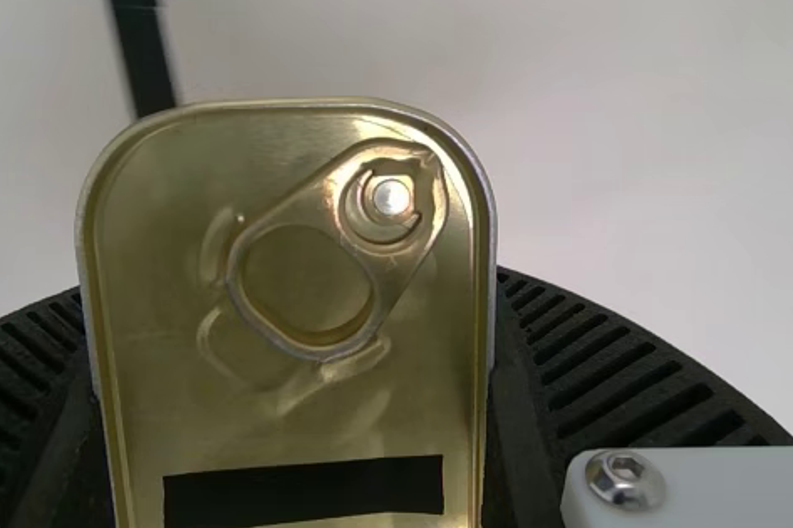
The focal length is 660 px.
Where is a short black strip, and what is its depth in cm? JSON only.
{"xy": [304, 496], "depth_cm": 9.1}
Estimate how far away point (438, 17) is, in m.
0.241
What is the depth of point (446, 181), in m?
0.086
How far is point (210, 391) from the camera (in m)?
0.088
